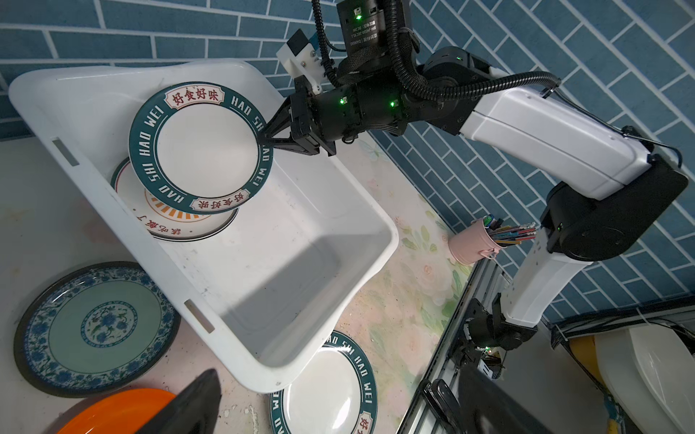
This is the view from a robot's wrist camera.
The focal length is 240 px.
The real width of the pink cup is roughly 4.2 inches.
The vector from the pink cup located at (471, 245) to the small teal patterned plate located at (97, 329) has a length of 30.2 inches.
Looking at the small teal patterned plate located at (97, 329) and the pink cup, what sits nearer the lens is the small teal patterned plate.
